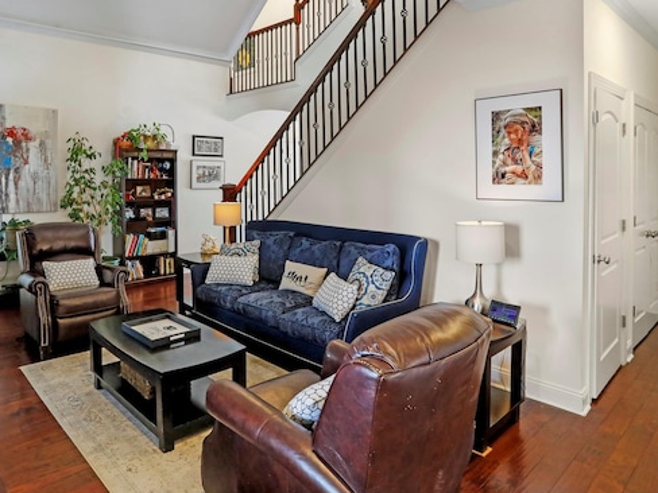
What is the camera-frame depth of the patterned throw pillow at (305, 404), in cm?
172.9
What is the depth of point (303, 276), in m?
3.86
